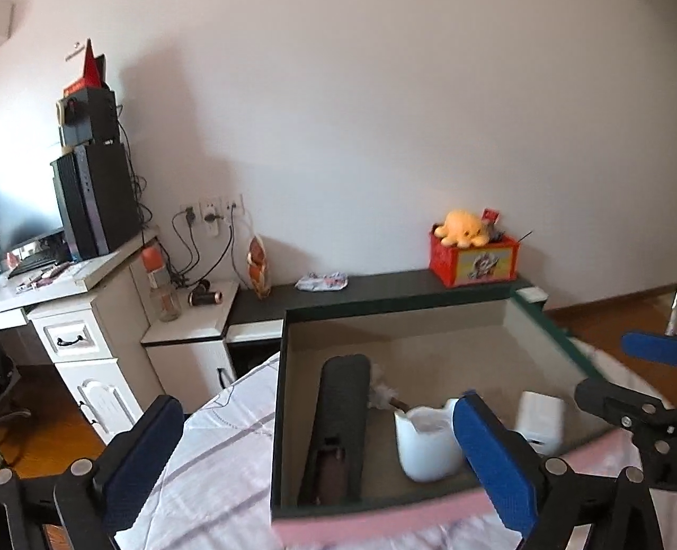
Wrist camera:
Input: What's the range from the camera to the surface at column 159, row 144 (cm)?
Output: 104.6 centimeters.
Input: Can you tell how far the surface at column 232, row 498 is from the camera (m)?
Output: 0.193 meters.
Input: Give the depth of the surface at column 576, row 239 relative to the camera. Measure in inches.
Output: 56.2 inches.
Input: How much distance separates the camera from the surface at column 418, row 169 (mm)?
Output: 1216 millimeters.
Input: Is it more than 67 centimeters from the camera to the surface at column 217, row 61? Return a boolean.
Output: True
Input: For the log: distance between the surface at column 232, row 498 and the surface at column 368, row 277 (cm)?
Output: 114.6 centimeters.
